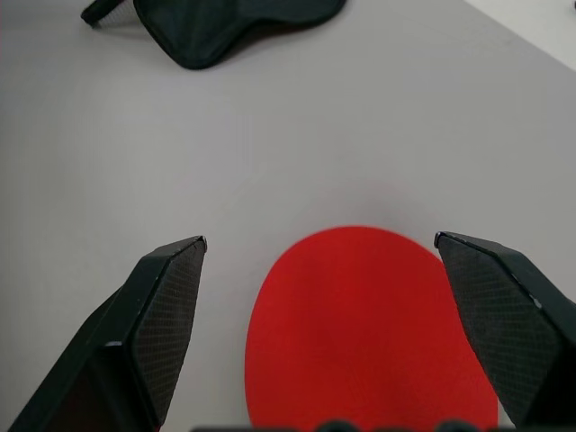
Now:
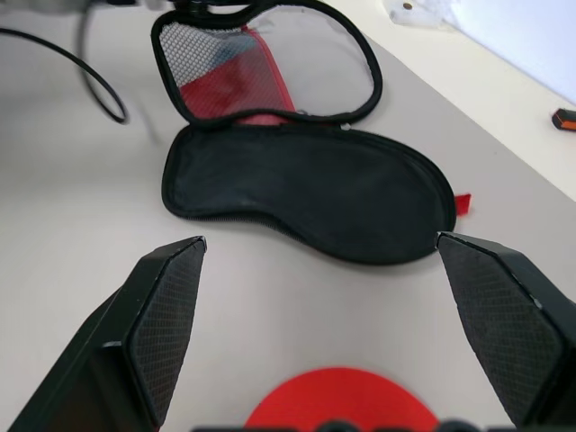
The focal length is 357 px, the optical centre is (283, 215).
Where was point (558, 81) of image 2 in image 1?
out of view
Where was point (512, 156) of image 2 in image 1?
[539, 49]
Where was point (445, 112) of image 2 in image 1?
[467, 12]
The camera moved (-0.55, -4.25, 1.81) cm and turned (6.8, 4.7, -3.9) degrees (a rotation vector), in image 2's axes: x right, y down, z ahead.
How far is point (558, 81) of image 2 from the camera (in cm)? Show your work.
Match in image 1: out of view, so can't triangulate
Estimated depth: about 50.2 cm
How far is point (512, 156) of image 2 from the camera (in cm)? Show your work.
Match in image 1: (539, 49)
Lens distortion: small
Without the rotation = (539, 49) rotated by (-6.8, -4.7, 3.9) degrees = (496, 120)
Parallax in y = 120 - 156 = -36 px
Pixels from centre = 120 - 215 = -95 px
Depth = (focal length * move down - pixels from centre * move ahead) / parallax = (357 * (-4.25) - (-95) * 1.81) / (-36) = (-1517.25 - (-171.95)) / (-36) = -1345.3 / (-36) = 37.4 cm
